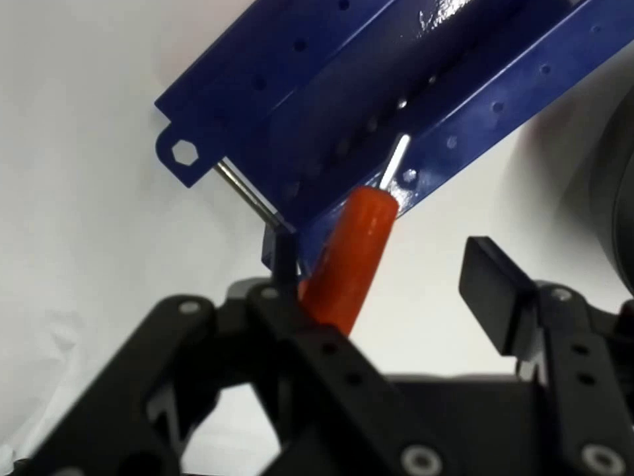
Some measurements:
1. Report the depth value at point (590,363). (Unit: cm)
8.8cm
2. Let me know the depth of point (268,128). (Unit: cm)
25.6cm
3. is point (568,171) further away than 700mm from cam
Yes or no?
no
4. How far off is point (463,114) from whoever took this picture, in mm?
220mm
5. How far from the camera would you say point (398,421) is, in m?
0.073m
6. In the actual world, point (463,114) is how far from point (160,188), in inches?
6.9in
